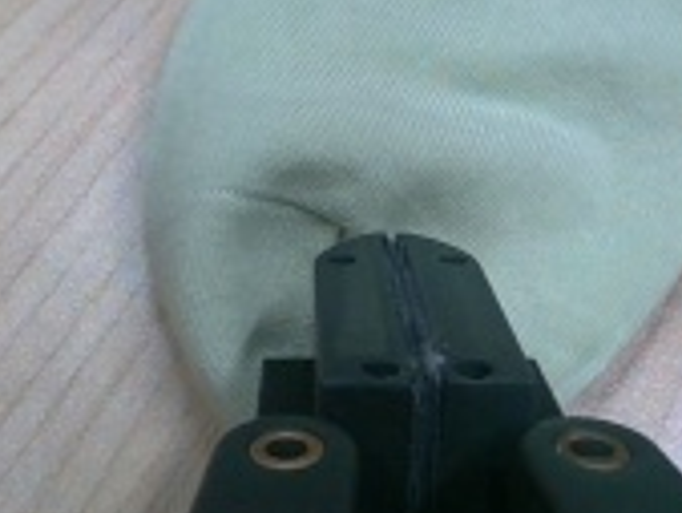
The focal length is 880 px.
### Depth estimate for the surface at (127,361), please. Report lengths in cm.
11.0cm

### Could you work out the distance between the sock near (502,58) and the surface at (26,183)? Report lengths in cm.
7.0cm

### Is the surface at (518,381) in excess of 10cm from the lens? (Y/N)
N

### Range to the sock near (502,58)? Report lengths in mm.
126mm

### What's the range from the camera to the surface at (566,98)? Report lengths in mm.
124mm

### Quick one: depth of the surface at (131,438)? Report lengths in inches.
4.1in

